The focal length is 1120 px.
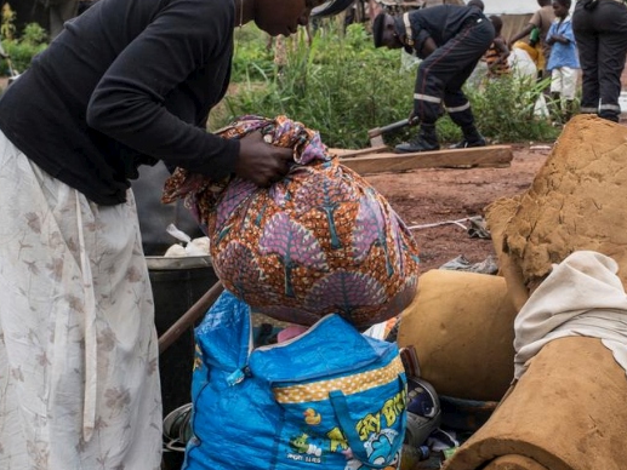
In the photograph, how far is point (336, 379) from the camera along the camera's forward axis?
9.04 feet

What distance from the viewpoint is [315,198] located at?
271 centimetres

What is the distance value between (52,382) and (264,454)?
55 centimetres

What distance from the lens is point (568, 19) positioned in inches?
539

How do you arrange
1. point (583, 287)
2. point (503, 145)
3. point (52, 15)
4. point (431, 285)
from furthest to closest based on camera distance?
point (52, 15) > point (503, 145) > point (431, 285) > point (583, 287)

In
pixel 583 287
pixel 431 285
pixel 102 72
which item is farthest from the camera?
pixel 431 285

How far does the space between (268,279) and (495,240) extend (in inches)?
59.2

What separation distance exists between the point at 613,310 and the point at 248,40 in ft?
57.2

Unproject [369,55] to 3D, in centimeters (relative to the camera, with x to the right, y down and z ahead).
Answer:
(65, -210, 1304)

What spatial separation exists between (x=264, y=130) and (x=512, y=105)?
863cm

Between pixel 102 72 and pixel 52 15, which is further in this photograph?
pixel 52 15

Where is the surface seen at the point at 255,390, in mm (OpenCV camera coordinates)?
(-144, 388, 2806)

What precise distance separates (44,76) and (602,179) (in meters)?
1.98

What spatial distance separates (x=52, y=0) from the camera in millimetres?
27108

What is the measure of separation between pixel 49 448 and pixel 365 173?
6.63 meters

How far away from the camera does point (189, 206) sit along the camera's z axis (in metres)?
2.99

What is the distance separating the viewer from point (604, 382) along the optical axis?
3.01m

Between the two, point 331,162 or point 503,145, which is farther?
point 503,145

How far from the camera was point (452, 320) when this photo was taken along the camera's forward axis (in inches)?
152

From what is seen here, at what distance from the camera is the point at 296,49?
11564mm

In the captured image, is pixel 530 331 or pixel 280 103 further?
pixel 280 103

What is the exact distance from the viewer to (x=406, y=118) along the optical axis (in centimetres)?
1098

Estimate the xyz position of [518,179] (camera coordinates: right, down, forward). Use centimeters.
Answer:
(156, -42, 844)
